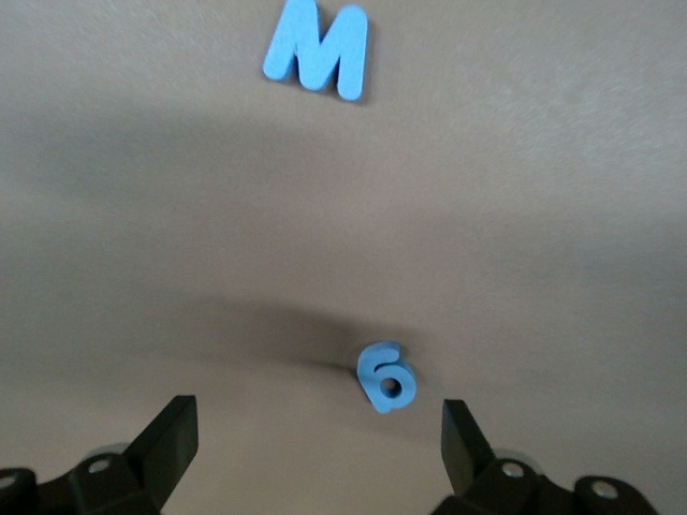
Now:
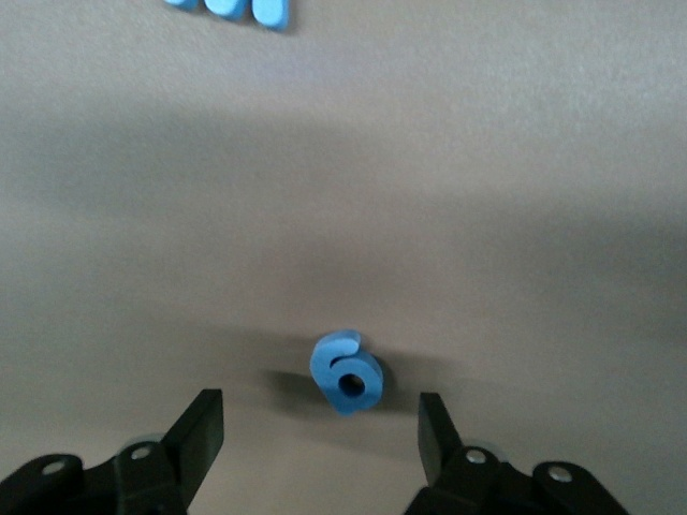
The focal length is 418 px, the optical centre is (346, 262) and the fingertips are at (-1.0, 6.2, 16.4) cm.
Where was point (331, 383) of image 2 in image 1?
[373, 384]
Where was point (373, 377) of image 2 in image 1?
[409, 381]
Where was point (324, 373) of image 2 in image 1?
[368, 376]
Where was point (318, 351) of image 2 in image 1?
[364, 358]
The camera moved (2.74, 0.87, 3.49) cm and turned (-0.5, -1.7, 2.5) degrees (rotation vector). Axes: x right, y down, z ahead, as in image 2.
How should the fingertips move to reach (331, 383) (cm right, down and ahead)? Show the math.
Match in image 1: (373, 384)
Lens distortion: small
Corrected for the turn = (373, 384) rotated by (0.5, 1.7, -2.5) degrees = (391, 379)
Parallax in x = 391 - 331 = 60 px
Pixels from centre = 391 - 346 = 45 px
Depth = (focal length × move right - pixels from centre × move ahead) / parallax = (418 × 2.74 - 45 × 3.49) / 60 = (1145.32 - 157.05) / 60 = 988.27 / 60 = 16.5 cm
Right of the camera = (x - centre x) × depth / focal length = (331 - 346) × 16.5 / 418 = -0.6 cm
Down from the camera = (y - centre y) × depth / focal length = (383 - 262) × 16.5 / 418 = 4.8 cm
Offset = (right, down, depth) - fingertips = (-0.6, 4.8, 16.5) - (-1.0, 6.2, 16.4) = (0.4, -1.4, 0.1) cm
Between the fingers? maybe
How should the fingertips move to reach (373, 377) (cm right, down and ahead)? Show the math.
Match in image 1: (409, 381)
Lens distortion: small
Corrected for the turn = (409, 381) rotated by (0.5, 1.7, -2.5) degrees = (427, 375)
Parallax in x = 427 - 373 = 54 px
Pixels from centre = 427 - 346 = 81 px
Depth = (focal length × move right - pixels from centre × move ahead) / parallax = (418 × 2.74 - 81 × 3.49) / 54 = (1145.32 - 282.69) / 54 = 862.63 / 54 = 16.0 cm
Right of the camera = (x - centre x) × depth / focal length = (373 - 346) × 16.0 / 418 = 1.0 cm
Down from the camera = (y - centre y) × depth / focal length = (377 - 262) × 16.0 / 418 = 4.4 cm
Offset = (right, down, depth) - fingertips = (1.0, 4.4, 16.0) - (-1.0, 6.2, 16.4) = (2.0, -1.8, -0.4) cm
Between the fingers? maybe
